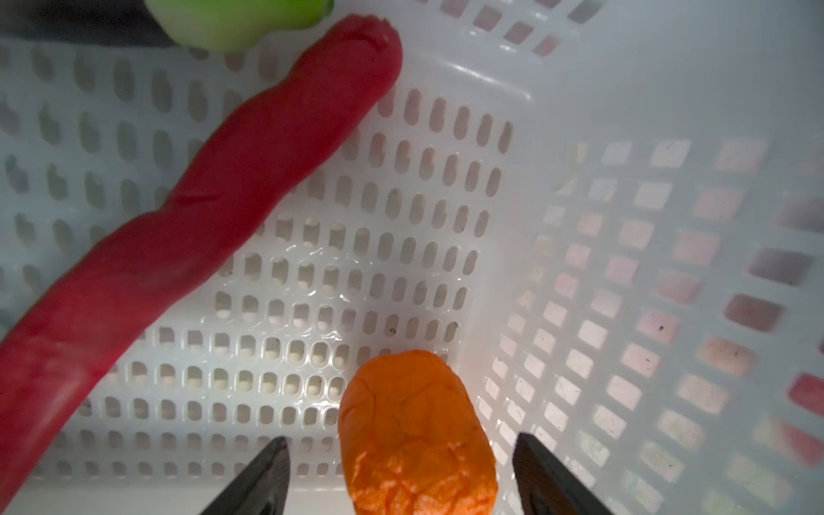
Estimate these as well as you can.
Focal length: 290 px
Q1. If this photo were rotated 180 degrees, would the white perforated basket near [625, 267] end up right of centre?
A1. no

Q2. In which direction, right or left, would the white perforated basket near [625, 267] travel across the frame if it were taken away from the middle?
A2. right

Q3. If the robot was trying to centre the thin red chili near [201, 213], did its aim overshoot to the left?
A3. no

